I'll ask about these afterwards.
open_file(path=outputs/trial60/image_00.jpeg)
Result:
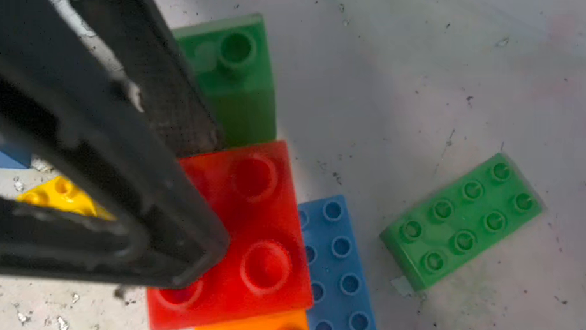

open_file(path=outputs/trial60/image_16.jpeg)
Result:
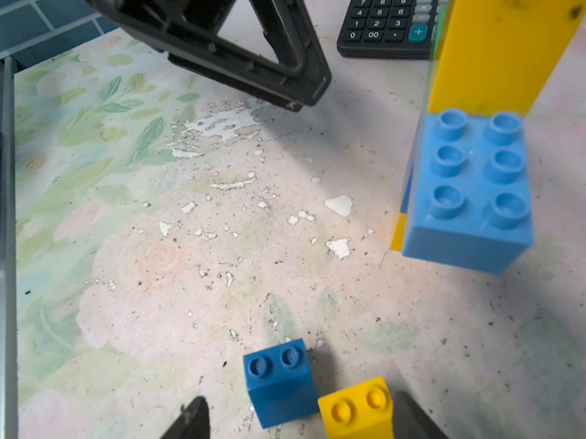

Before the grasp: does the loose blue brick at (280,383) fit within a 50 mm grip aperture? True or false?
True.
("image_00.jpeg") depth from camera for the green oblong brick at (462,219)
The depth is 201 mm.
